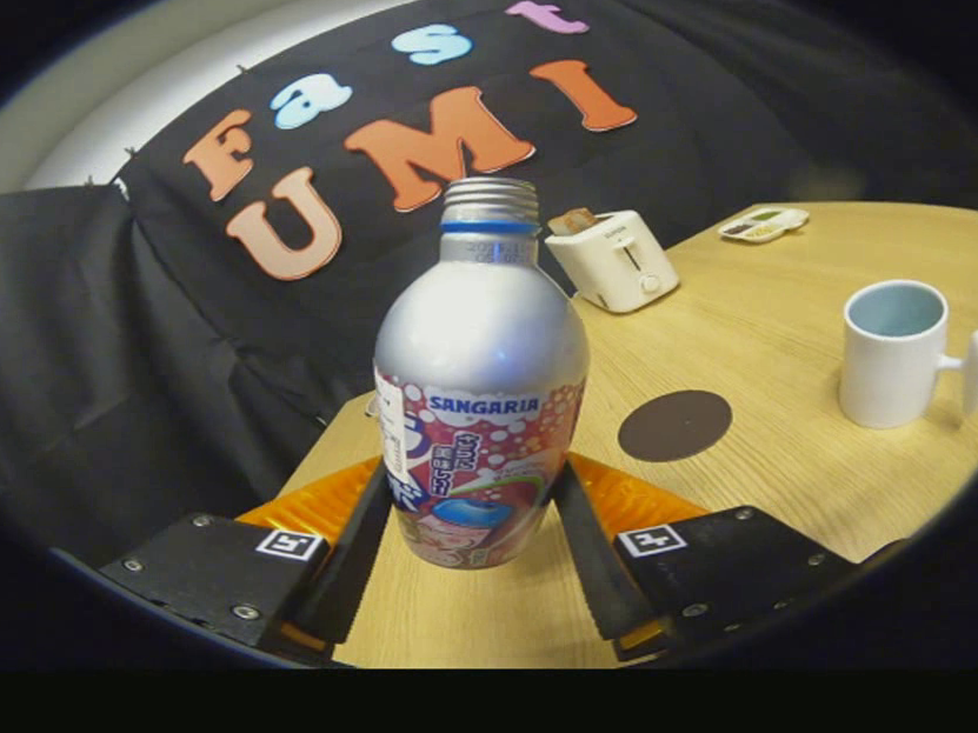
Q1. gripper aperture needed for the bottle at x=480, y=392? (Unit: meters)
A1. 0.059 meters.

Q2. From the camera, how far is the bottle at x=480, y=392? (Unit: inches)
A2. 3.6 inches.

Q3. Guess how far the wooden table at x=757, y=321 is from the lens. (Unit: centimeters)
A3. 30.0 centimeters.

